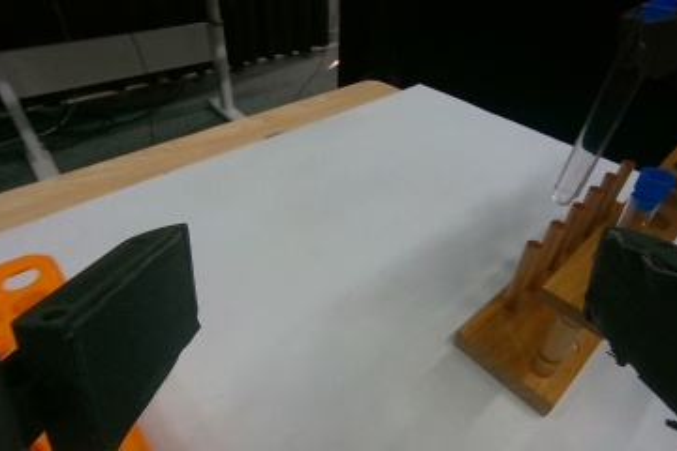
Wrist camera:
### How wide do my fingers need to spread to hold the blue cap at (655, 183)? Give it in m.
0.016 m

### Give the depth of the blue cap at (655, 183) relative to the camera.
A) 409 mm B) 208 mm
B)

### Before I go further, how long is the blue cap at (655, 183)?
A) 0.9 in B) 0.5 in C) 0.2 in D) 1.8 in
A)

